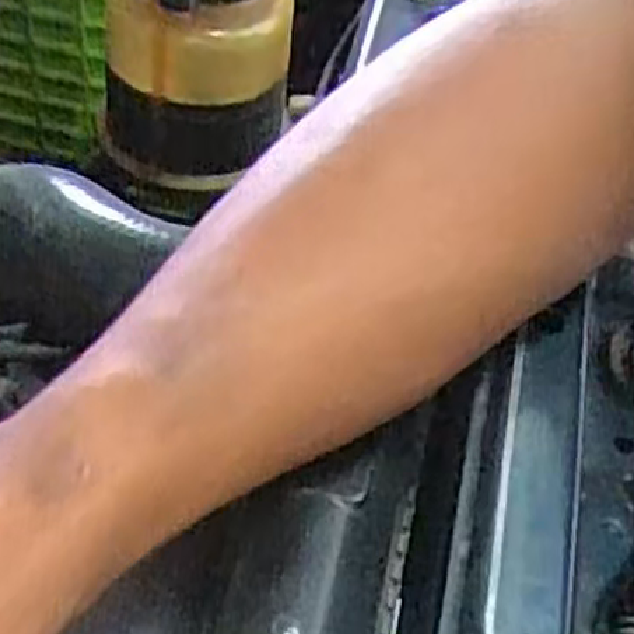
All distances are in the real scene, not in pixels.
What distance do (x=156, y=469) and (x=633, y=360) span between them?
168 millimetres

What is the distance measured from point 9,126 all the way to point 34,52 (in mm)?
56

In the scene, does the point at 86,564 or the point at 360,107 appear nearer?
the point at 86,564

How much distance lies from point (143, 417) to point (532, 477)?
10.7 cm

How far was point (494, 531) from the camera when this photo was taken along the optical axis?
266mm

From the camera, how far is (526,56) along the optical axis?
28.5cm

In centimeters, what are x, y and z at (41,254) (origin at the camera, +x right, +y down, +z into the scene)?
(-10.0, -2.3, 37.8)

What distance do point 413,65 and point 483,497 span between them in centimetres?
11.8

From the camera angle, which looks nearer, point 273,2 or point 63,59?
point 273,2

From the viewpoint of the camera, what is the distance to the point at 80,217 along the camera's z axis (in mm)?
361

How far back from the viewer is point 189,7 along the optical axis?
15.50 inches

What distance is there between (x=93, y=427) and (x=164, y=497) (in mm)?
24

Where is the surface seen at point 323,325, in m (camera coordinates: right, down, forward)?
(0.002, 0.002, 0.262)

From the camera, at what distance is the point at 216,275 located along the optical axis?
270 millimetres

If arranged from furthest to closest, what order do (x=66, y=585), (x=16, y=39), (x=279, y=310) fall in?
(x=16, y=39) → (x=279, y=310) → (x=66, y=585)

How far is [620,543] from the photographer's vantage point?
0.939ft

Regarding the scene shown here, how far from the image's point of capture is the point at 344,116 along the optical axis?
28.8 cm

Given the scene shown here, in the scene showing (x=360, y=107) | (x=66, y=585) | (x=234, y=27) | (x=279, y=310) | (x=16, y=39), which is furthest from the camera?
(x=16, y=39)

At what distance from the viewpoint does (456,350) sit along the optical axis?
11.22 inches

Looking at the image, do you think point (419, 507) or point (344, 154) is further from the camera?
point (419, 507)

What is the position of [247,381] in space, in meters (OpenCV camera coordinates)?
(-0.017, 0.016, 0.253)

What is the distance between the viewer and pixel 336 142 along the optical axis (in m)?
0.28
